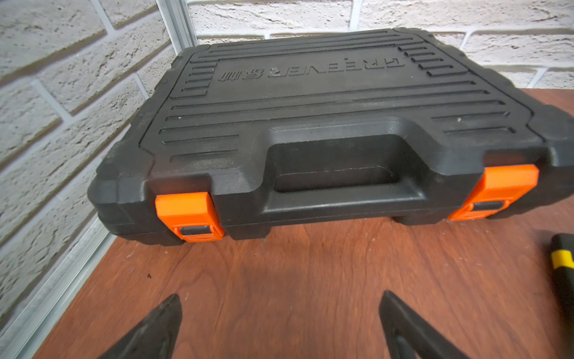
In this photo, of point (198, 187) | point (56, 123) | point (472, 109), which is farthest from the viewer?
point (56, 123)

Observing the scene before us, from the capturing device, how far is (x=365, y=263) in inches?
6.67

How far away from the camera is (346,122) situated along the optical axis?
16.0 cm

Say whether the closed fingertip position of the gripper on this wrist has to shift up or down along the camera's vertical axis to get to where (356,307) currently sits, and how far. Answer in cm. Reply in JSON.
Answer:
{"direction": "down", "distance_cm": 3.5}

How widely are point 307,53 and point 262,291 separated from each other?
0.260 metres

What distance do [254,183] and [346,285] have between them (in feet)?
0.348

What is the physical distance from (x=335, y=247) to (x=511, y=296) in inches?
5.06

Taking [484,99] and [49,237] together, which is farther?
[49,237]

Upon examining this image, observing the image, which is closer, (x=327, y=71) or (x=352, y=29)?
(x=327, y=71)

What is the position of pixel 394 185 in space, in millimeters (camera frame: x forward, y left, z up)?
(153, -85, 0)

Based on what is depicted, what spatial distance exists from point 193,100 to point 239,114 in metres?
0.058

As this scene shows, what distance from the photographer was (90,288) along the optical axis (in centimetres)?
17.6

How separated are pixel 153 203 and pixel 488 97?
27.6 cm

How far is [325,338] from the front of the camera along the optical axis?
13.9cm

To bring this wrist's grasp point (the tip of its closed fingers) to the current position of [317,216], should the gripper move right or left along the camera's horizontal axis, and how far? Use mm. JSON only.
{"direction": "right", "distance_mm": 26}

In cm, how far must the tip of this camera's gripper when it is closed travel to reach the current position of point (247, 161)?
8.1

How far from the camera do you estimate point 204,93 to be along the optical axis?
203 mm

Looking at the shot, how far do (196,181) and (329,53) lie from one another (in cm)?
22.7

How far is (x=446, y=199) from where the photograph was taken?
14.6cm

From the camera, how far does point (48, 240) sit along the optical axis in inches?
8.11

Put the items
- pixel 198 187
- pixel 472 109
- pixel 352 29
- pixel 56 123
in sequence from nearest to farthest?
pixel 198 187 → pixel 472 109 → pixel 56 123 → pixel 352 29

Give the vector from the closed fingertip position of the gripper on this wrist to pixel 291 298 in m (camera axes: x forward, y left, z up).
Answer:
(0.061, -0.006, -0.032)

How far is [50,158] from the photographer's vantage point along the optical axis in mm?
205

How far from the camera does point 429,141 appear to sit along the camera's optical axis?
14.1cm

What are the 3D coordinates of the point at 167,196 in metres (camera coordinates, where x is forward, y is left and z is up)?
(0.138, 0.079, -0.007)

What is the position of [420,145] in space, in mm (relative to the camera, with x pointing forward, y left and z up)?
(145, -99, 27)

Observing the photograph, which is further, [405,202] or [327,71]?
[327,71]
